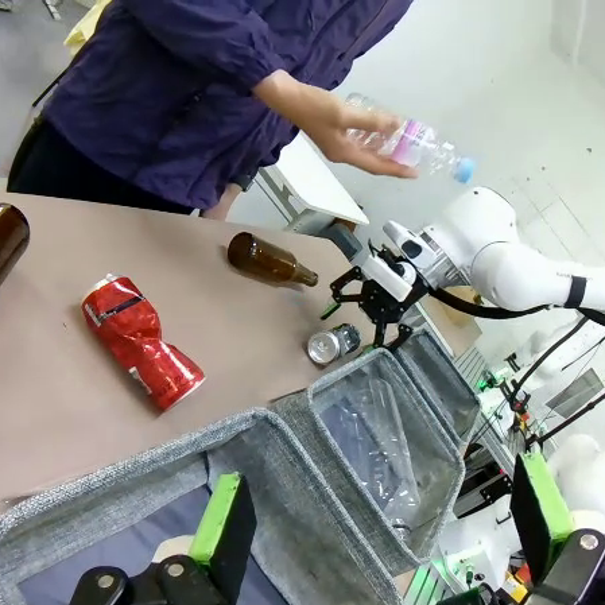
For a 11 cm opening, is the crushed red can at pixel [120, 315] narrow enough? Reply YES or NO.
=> YES
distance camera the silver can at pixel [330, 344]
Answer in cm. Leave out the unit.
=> 72.1
